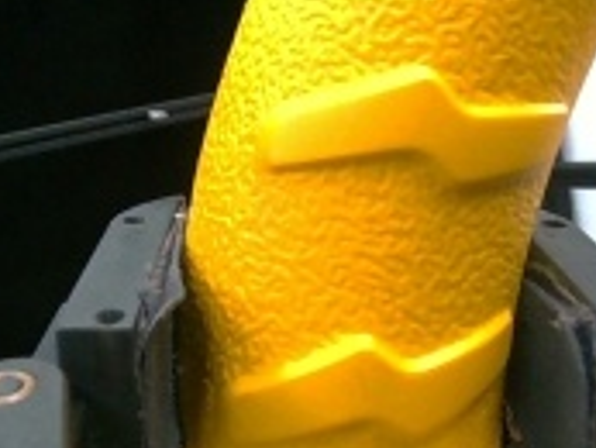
In terms of distance from the camera, by what margin does point (142,63) exceed point (563,367)? No need to be exact.
1.3 m
If I'm looking through this camera, how far away is point (22,339)? No need to be exact.
1.3 m
Not the pixel distance, the real one: how far is point (563,367) from point (22,339)? No need to be exact.
1.3 m
distance camera point (5,187)
No need to be exact.
1.3 m
From the camera, how far is point (63,198)? No need to be exact.
1.3 m
